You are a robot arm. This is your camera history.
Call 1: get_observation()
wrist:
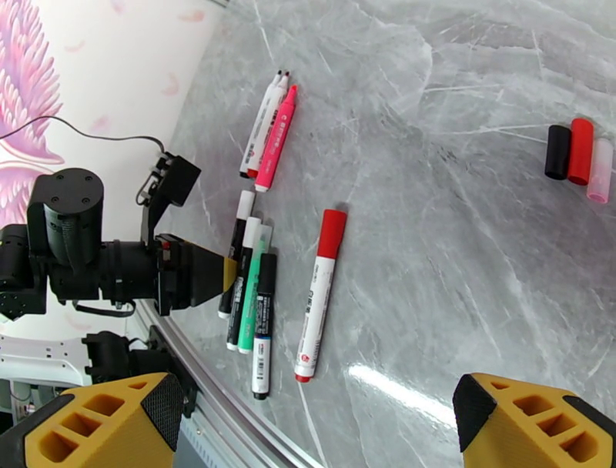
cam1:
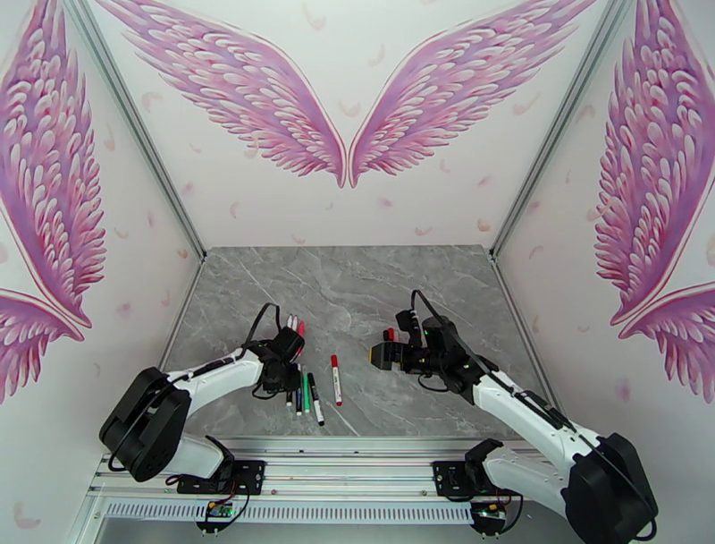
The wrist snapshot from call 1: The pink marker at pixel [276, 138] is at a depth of 13 inches.
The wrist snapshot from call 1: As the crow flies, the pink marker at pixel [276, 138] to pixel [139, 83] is 19 inches.
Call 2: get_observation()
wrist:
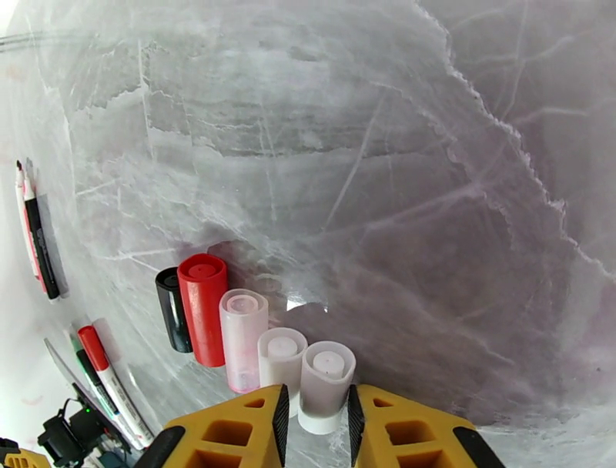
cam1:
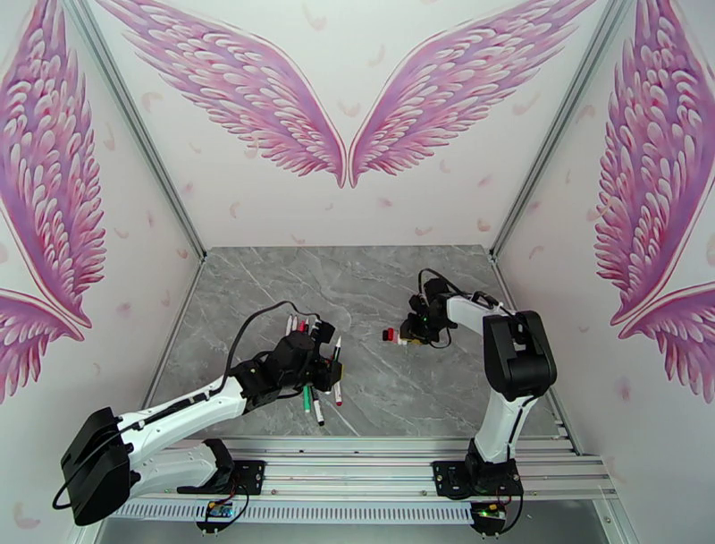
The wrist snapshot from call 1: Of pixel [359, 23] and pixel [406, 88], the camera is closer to pixel [406, 88].
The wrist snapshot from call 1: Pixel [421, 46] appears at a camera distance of 9 inches.
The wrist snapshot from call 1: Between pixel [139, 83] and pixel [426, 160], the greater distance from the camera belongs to pixel [139, 83].
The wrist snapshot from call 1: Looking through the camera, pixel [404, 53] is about 10 inches away.
